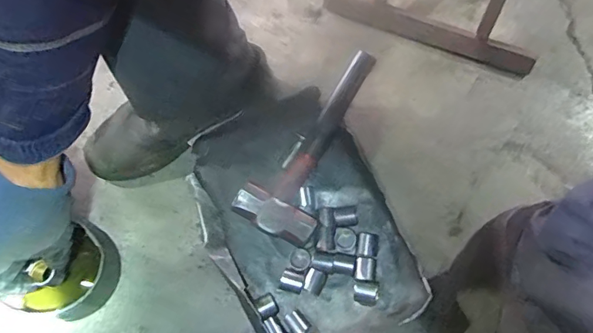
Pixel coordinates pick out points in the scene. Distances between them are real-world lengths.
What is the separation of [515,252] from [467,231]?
0.355 feet

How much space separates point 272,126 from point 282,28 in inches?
6.99

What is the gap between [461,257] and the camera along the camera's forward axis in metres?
0.577

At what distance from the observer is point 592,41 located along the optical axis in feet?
2.266

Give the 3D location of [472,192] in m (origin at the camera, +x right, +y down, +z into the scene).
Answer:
(0.237, 0.035, 0.608)

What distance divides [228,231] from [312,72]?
0.874 ft

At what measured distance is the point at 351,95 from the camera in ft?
1.847

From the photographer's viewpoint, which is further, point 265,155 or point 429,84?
point 429,84

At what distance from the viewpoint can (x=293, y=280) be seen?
1.768ft

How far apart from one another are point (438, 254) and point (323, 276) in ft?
0.512

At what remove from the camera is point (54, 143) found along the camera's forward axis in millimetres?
369

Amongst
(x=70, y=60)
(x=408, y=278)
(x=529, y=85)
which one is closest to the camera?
(x=70, y=60)

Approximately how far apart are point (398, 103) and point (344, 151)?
0.398 feet

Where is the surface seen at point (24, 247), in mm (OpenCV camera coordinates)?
(-240, 71, 406)

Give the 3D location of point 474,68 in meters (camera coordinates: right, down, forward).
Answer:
(0.267, -0.146, 0.672)

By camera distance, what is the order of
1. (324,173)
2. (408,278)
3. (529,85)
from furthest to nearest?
(529,85), (324,173), (408,278)

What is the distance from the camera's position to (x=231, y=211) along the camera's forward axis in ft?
1.845

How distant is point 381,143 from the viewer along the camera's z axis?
2.059 feet

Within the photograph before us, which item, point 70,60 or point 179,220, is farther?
point 179,220

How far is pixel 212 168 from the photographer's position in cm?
56.1

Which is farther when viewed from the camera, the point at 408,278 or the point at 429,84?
the point at 429,84

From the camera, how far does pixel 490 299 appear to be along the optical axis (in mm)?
554

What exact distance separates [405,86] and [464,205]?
0.621ft
